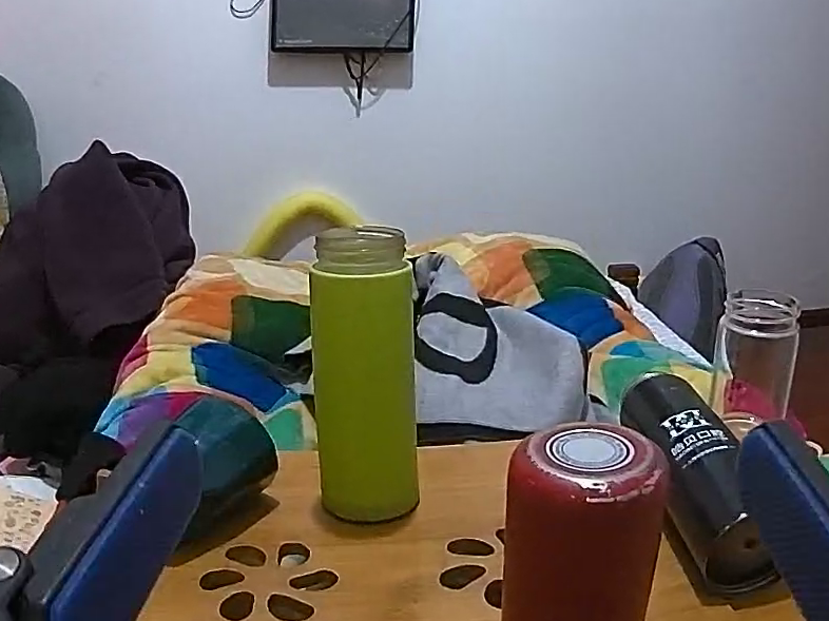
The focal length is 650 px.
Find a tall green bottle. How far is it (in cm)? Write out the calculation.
Location: (362, 272)
Edge pixels: (313, 376), (413, 373)
Size in the image = sqrt((413 - 313)^2 + (376 - 373)^2) = 100 px
Actual size ≈ 6.0 cm
Depth = focal length * actual size / size in the image = 650 * 6.0 / 100 = 39.0 cm
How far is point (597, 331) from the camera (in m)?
0.974
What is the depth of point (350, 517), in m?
0.381
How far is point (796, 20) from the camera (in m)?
2.093
